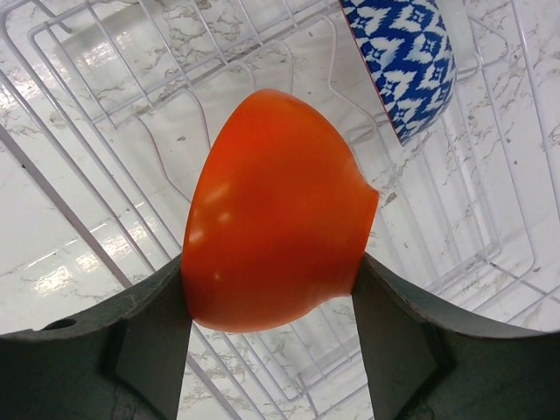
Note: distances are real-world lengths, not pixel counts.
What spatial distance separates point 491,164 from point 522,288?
167mm

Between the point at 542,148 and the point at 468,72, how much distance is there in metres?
0.130

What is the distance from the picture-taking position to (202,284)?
0.116m

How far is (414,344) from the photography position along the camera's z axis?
0.078 meters

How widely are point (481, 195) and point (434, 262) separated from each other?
8.5 cm

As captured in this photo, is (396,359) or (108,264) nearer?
(396,359)

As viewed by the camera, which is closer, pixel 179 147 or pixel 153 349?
pixel 153 349

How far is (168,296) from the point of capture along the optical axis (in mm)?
104

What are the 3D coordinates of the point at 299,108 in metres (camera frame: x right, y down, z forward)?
(0.008, -0.040, 0.135)

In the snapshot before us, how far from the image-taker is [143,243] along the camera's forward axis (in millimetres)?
283

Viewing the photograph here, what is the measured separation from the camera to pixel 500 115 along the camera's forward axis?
340 mm

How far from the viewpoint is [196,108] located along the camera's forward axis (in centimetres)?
26.8

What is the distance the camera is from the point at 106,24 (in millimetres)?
240

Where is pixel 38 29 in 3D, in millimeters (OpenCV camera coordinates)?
(-163, -123, 230)

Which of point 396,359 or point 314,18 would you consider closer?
point 396,359

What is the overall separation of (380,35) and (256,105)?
0.090m

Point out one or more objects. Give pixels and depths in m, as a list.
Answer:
- red-orange bowl (276,210): 0.115 m

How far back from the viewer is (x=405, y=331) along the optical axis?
0.083m
